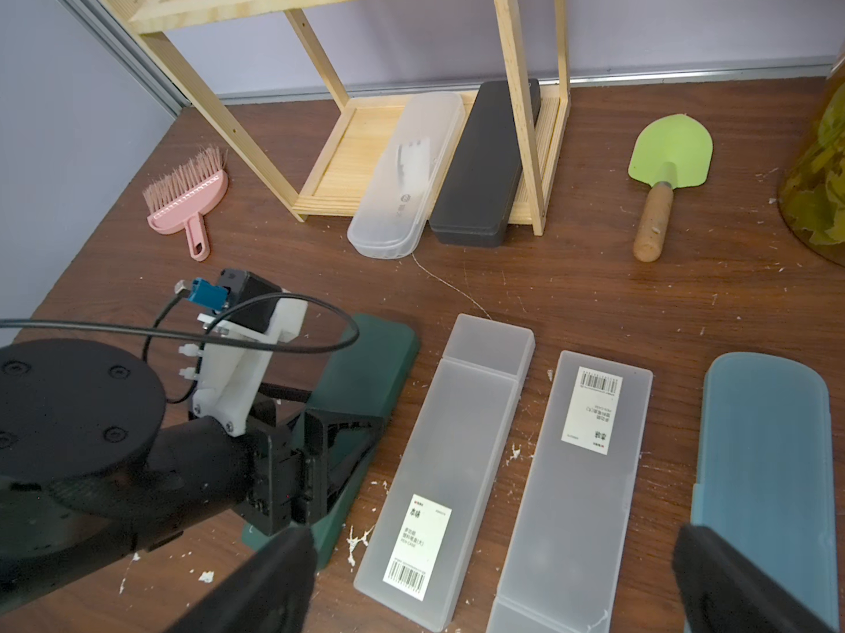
Q1. The green trowel: lateral and vertical shift needed to align the TCP? Roughly is fine. Don't use digits.
A1. right: eight inches; up: two inches

Q2. Determine the axial distance between the fingertips and the black case @ column 471, row 213. Roughly is fine. Don't use digits.
A2. thirteen inches

Q3. Robot, how far forward along the tool axis is the green trowel from your fingertips? Roughly is fine. Don't use digits.
A3. fifteen inches

Q4. From the tips of the fingers, how far forward along the approach axis is the teal case @ column 764, row 497? Roughly is fine. Don't use digits.
A4. five inches

Q5. Lateral shift needed to align the end effector with the teal case @ column 764, row 497? Roughly is fine. Don't use digits.
A5. right: seven inches

Q6. Which way, up or down in its own camera frame, should the end effector shift to point directly at the black case @ column 471, row 213?
A6. up

